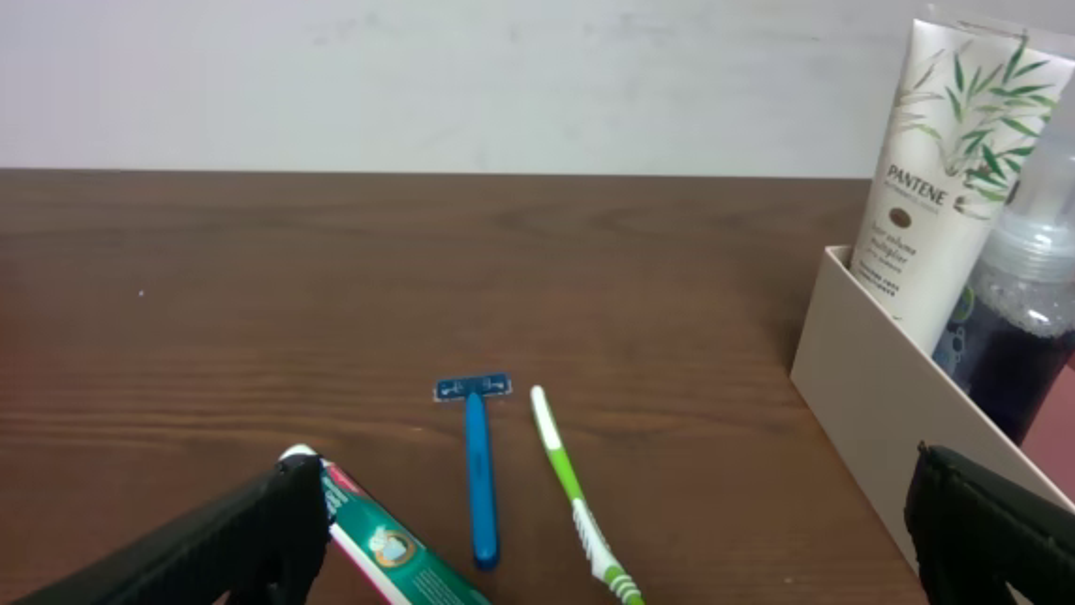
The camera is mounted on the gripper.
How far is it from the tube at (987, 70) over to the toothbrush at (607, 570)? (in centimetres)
about 24.9 cm

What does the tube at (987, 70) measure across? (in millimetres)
about 57 mm

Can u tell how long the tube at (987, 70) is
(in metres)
about 0.125 m

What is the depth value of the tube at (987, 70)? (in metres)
about 0.235 m

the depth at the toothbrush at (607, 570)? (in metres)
about 0.248 m

